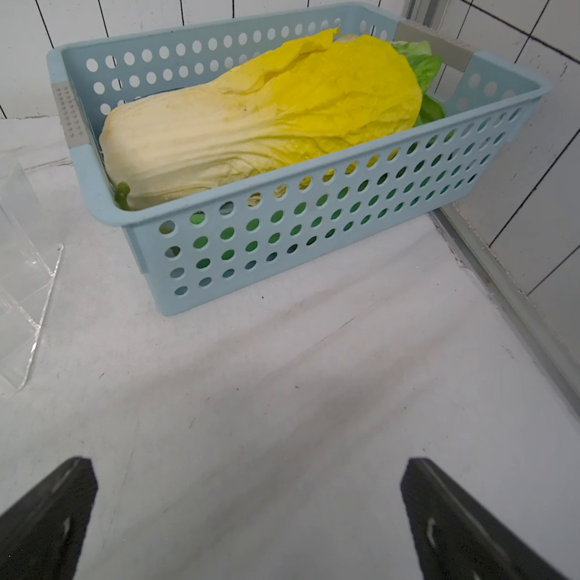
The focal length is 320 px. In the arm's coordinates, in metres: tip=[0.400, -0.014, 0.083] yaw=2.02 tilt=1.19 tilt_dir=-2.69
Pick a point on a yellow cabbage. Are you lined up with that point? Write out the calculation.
Yellow cabbage: pixel (265, 116)
Where the gripper would land if it went straight down: (248, 517)
Gap right in the picture: about 0.007 m
Gap up in the picture: about 0.188 m
Picture right, in the arm's axes = (cos(yaw), sin(yaw)) = (cos(2.02), sin(2.02)) = (-0.434, 0.901)
Picture up, in the arm's axes = (-sin(yaw), cos(yaw)) = (-0.901, -0.434)
Move = gap right * picture right + gap up * picture up = 0.007 * (-0.434, 0.901) + 0.188 * (-0.901, -0.434) = (-0.172, -0.075) m
Goal = tip + move = (0.400, -0.014) + (-0.172, -0.075) = (0.228, -0.089) m
Length of the move = sqrt((-0.172)^2 + (-0.075)^2) = 0.188 m
Lined up (within 0.02 m)? 0.188 >= 0.02, so no
